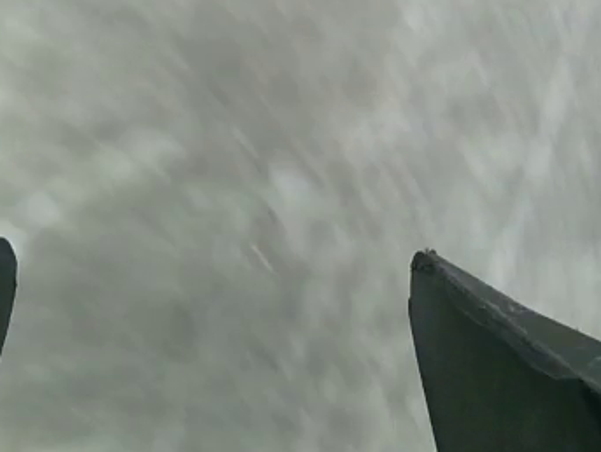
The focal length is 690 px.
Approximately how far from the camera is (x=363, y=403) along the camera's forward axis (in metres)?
0.375

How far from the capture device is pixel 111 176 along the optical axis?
1.020 ft

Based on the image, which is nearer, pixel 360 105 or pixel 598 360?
pixel 598 360

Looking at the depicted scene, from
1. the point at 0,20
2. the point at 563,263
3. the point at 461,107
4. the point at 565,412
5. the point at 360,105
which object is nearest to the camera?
the point at 565,412

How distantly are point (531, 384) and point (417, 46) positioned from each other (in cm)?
31.0

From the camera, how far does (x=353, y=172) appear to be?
36.4cm

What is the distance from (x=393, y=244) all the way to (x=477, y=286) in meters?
0.252

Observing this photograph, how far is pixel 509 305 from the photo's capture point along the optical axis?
0.116 metres

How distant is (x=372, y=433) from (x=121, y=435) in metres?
0.135

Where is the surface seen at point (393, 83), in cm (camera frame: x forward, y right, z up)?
(37.1, 4.9, 7.7)

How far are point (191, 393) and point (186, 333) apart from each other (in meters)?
0.029

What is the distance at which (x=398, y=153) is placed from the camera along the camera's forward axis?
37.5cm

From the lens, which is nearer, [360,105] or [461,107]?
[360,105]

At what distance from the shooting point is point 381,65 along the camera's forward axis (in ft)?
1.206

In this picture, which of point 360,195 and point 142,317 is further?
point 360,195

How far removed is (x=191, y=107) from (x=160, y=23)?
0.042 meters

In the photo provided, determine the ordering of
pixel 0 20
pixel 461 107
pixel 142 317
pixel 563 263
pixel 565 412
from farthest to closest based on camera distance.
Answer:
pixel 563 263, pixel 461 107, pixel 142 317, pixel 0 20, pixel 565 412

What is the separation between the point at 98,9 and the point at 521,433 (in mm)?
272

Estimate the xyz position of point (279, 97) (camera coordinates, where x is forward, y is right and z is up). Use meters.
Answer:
(0.344, -0.011, 0.065)

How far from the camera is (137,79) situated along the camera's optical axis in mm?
313

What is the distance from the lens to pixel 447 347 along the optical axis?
12.7cm

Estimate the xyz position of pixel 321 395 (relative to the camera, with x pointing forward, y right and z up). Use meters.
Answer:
(0.364, 0.010, -0.087)

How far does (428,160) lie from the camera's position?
0.383 meters
